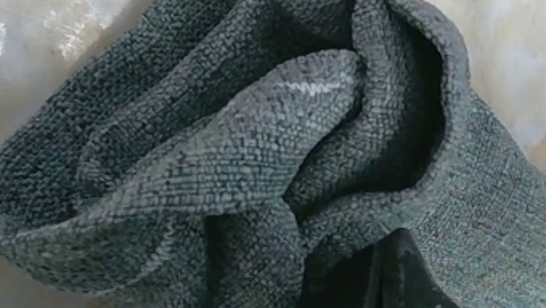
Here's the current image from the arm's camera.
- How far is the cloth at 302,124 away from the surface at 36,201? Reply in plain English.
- Estimated: 0.041 m.
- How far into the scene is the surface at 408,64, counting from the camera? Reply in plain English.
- It's about 0.111 m away.
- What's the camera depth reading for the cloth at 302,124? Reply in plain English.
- 0.101 m or so.
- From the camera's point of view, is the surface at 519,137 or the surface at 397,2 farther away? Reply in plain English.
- The more distant is the surface at 519,137.
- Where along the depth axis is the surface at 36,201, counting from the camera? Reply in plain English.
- That's 0.109 m.
